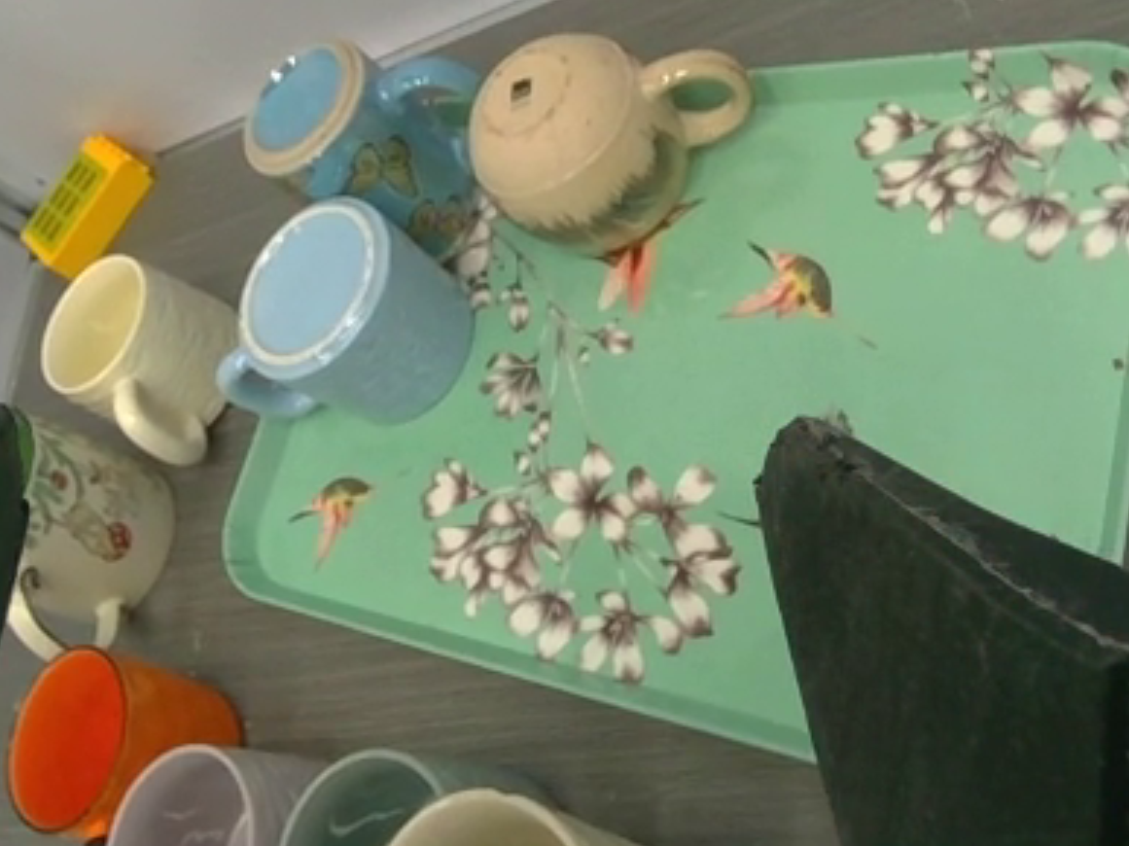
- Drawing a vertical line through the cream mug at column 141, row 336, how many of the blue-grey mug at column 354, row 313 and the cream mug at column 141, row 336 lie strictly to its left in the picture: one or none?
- none
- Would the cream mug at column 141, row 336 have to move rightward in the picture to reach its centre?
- yes
